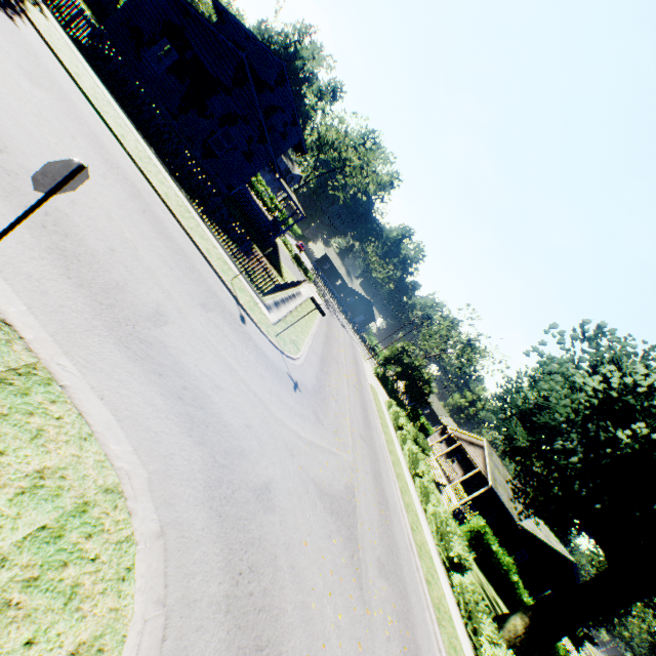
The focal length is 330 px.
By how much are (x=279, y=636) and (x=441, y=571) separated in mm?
13324

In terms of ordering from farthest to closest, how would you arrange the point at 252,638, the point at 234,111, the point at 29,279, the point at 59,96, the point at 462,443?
the point at 462,443 → the point at 234,111 → the point at 59,96 → the point at 29,279 → the point at 252,638

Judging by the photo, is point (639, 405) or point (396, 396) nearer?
point (639, 405)

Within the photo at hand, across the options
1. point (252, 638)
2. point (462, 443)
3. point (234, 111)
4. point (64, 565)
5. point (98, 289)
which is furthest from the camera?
point (462, 443)

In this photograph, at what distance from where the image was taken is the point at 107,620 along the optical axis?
3.25m

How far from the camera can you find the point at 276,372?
474 inches

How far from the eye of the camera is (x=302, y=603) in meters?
5.96

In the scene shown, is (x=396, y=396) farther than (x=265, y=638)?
Yes

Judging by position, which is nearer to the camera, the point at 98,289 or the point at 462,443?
the point at 98,289

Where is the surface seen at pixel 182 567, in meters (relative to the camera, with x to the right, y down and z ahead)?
(-1.93, 3.19, 4.37)

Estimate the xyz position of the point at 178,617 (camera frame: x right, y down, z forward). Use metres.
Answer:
(-1.79, 3.48, 3.95)

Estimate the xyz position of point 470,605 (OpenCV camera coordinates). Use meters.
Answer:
(6.02, 11.68, 13.81)

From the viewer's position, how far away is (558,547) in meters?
29.7

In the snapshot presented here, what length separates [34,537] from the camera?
3150mm

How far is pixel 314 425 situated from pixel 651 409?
13049 millimetres

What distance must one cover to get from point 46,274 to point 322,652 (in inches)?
311

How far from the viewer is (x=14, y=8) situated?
11.2 metres

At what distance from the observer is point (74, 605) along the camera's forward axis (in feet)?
10.2

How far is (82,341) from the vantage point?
205 inches

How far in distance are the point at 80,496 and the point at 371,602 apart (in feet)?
25.1

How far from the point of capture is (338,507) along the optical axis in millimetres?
9773

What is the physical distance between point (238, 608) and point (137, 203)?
10848 millimetres

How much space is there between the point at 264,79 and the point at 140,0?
11.9 m
